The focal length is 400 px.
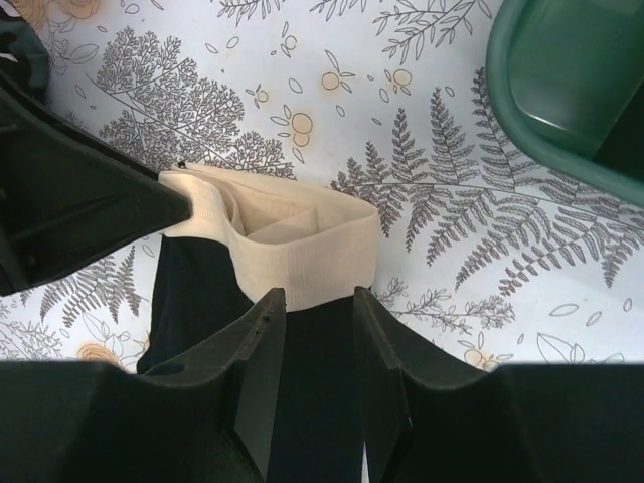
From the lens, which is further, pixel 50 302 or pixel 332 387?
pixel 50 302

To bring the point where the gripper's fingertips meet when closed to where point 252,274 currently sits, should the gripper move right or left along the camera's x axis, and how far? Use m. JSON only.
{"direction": "left", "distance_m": 0.030}

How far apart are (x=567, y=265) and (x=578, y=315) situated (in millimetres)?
26

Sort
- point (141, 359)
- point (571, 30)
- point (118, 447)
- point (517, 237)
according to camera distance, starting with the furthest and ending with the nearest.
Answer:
point (141, 359)
point (517, 237)
point (571, 30)
point (118, 447)

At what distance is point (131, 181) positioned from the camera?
178 mm

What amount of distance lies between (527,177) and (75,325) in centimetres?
29.8

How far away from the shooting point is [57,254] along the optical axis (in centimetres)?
16.9

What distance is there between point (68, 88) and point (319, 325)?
0.651ft

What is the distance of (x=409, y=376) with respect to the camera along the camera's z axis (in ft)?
0.22

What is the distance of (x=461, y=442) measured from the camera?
4.4 centimetres

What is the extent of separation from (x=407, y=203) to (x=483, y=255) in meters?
0.04

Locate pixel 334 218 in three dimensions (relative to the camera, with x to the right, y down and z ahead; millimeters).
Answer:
(6, -13, 196)

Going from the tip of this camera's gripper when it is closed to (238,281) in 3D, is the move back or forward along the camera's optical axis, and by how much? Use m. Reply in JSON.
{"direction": "forward", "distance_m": 0.041}

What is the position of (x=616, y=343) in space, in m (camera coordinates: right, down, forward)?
(0.140, 0.046, 0.186)

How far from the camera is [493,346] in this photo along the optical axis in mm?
202

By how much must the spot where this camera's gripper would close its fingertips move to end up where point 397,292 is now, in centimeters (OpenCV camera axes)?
(4.1, 0.5, 5.8)

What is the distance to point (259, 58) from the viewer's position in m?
0.19

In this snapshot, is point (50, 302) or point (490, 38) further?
point (50, 302)

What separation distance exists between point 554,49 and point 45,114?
21.6cm

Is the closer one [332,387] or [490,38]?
[490,38]

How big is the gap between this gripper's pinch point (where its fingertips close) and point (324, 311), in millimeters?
68

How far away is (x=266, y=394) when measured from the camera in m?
0.10

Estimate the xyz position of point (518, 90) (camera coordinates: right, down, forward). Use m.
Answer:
(0.084, -0.067, 0.168)

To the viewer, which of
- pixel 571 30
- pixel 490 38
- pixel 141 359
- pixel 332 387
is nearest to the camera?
pixel 490 38

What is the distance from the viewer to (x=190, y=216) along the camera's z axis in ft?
0.68

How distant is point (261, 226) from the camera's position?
21.0 centimetres

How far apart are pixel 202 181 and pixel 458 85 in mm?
130
